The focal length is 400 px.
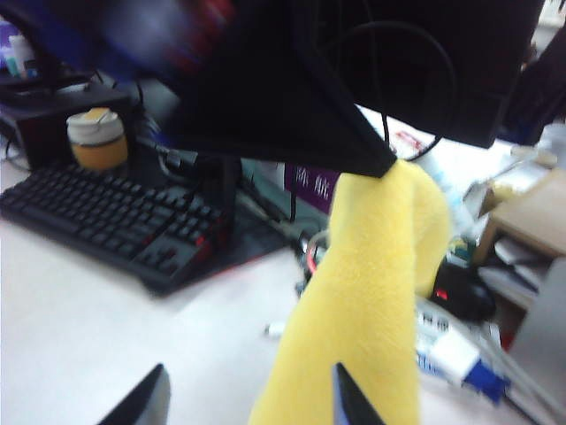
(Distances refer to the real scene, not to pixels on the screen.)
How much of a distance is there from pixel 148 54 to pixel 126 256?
466 mm

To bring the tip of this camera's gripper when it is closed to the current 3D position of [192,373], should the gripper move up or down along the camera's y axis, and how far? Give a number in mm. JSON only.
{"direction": "down", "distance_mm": 132}

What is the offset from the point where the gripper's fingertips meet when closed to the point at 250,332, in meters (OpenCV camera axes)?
(-0.035, 0.104, 0.374)

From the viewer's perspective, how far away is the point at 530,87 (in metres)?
1.456

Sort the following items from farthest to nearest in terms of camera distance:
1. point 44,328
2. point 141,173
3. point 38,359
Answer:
point 141,173 → point 44,328 → point 38,359

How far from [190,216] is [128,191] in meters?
0.122

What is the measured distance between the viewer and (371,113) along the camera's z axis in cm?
58.8

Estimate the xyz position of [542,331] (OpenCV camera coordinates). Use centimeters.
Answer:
(24.7, 11.7, 39.1)

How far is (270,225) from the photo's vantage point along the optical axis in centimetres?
63.2

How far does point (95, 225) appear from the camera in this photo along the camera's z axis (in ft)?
1.831

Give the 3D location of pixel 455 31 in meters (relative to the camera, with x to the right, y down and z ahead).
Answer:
(0.189, -0.203, 0.456)

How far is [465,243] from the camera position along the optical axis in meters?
0.521

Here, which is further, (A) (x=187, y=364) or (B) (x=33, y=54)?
(B) (x=33, y=54)

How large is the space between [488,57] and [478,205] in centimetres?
24.2

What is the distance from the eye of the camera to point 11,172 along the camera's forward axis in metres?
0.741

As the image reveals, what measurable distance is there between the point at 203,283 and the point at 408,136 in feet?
1.328

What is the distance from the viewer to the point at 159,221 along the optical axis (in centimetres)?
55.9

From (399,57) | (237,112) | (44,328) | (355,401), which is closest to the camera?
(355,401)

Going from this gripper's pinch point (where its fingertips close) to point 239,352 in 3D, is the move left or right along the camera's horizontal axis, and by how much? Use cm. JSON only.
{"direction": "left", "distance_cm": 4.5}

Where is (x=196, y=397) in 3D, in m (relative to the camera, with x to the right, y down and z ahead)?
(-0.090, 0.184, 0.398)

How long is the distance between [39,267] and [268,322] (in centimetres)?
32.1

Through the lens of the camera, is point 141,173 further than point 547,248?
Yes

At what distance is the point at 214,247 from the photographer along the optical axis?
0.560 m

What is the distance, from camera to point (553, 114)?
1.417m

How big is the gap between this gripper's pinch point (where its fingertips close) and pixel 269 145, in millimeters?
64

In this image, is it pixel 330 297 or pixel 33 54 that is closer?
pixel 330 297
